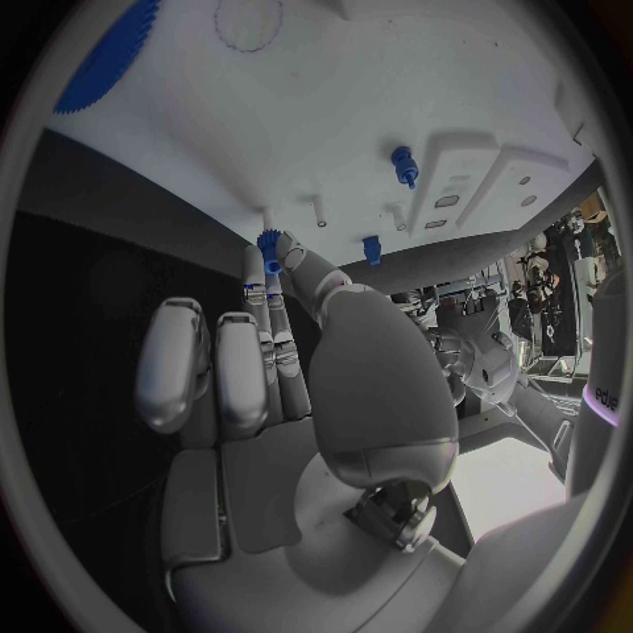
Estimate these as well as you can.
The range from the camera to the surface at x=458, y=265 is 34.6 cm.
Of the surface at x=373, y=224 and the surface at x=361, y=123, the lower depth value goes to the surface at x=361, y=123.
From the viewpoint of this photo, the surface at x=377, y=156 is 9.2 cm away.
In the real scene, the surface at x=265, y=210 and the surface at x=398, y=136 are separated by 10.3 cm, point to point.
